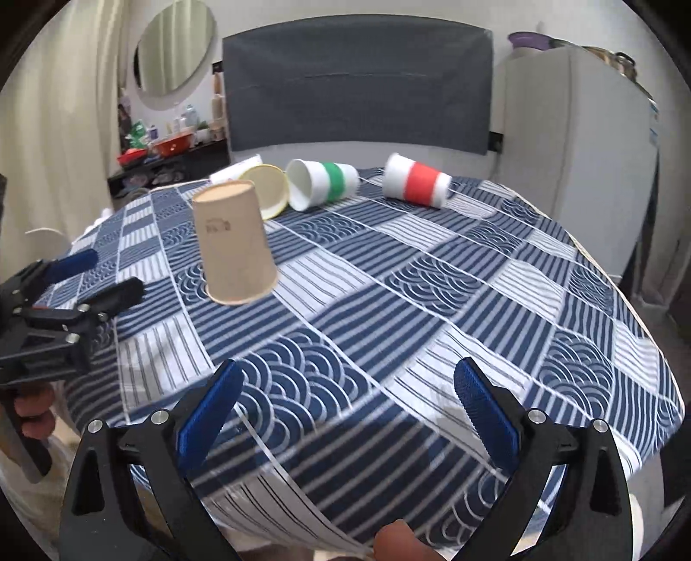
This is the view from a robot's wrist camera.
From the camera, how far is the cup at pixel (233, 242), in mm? 179
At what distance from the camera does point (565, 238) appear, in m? 0.298
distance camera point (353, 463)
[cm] 10.8
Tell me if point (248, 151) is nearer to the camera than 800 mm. no
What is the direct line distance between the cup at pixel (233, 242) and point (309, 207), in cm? 17.6
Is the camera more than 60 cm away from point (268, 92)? yes
